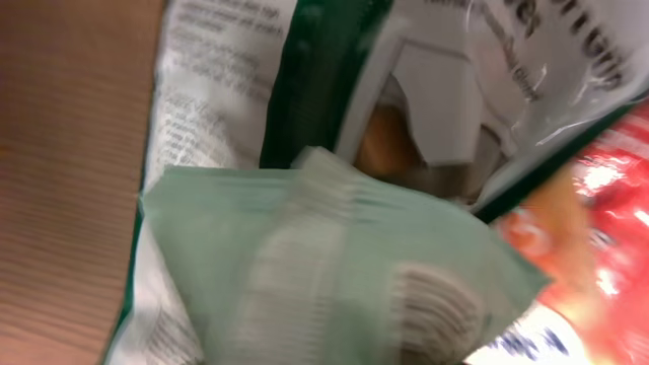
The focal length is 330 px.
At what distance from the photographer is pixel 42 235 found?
0.506 ft

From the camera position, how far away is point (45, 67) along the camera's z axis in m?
0.128

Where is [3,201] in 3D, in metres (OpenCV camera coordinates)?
(-0.148, 0.008, 0.149)

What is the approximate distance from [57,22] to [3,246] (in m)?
0.112

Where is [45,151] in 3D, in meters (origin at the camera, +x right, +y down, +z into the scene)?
(-0.121, -0.014, 0.140)

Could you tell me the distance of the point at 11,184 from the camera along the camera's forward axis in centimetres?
14.6

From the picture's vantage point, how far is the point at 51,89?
131mm

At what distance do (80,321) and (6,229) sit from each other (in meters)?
0.058

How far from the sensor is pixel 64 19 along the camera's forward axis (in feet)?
0.399

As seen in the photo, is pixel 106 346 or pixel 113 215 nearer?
pixel 113 215

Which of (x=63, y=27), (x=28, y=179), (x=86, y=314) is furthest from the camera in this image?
(x=86, y=314)

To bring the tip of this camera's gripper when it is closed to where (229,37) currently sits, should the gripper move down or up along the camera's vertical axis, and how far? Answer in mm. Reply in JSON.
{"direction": "up", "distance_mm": 87}

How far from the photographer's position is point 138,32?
0.122 m

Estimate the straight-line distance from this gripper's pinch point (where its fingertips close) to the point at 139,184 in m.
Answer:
0.099

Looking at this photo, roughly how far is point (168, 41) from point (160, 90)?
19mm

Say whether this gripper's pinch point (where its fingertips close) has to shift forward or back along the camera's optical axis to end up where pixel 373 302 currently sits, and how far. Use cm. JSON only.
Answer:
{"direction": "back", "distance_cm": 2.6}

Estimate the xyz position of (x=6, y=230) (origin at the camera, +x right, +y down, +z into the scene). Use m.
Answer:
(-0.151, 0.022, 0.154)

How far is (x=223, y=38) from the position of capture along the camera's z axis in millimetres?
119

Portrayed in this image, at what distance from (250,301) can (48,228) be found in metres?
0.142

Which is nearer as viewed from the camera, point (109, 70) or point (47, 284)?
point (109, 70)

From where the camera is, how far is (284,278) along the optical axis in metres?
0.071

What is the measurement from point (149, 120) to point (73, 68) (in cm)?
3.4

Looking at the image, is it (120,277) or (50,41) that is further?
(120,277)

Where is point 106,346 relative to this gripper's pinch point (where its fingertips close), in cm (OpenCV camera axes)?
(-11.7, 5.4, 8.0)

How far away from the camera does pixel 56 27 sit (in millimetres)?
123

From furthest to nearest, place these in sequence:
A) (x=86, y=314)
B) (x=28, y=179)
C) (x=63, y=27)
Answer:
(x=86, y=314)
(x=28, y=179)
(x=63, y=27)
